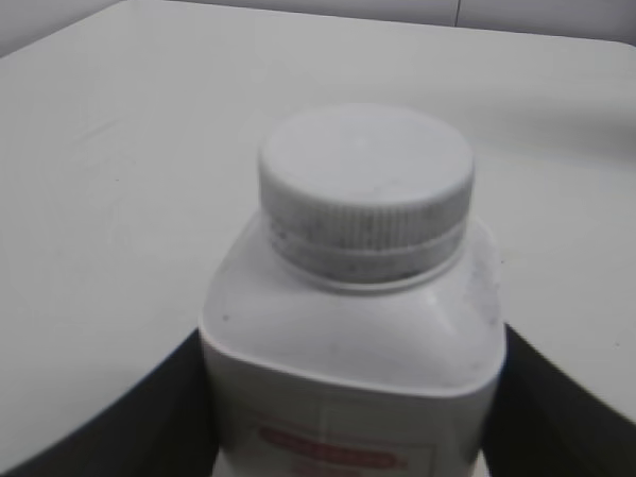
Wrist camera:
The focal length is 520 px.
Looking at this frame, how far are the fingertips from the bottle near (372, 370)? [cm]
3.5 centimetres
